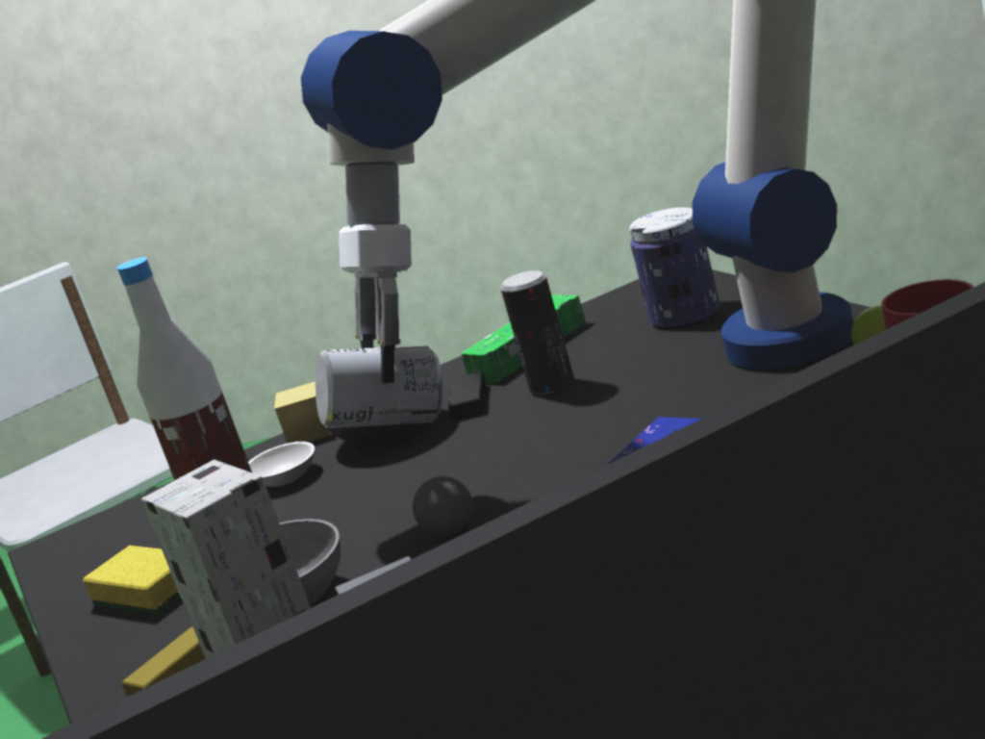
**Depth reading at point (569, 195)?
A) 12.2ft
B) 21.1ft**
A

**What distance is the jar at (673, 269) from the camera at?
A) 5.2ft
B) 9.5ft
C) 17.4ft
D) 32.0ft**
A

**Tell me if the can at (537, 333) is nearer to the camera than 3ft.
A) Yes
B) No**
B

**From where this photo was taken, how far away is the ball at (442, 506)?
A) 4.1ft
B) 2.4ft
C) 1.4ft
D) 7.0ft**
A

**Say the depth of point (339, 507).
A) 9.9ft
B) 4.6ft**
B

**What's the z-distance of point (35, 551) from the camera?
A) 3.5ft
B) 5.0ft**
B

**Quick one: depth of point (239, 455)?
A) 4.5ft
B) 6.6ft**
A

**how far away is point (471, 299) from the camera in this shot
A) 26.9ft
B) 12.7ft
C) 18.5ft
D) 8.8ft**
B

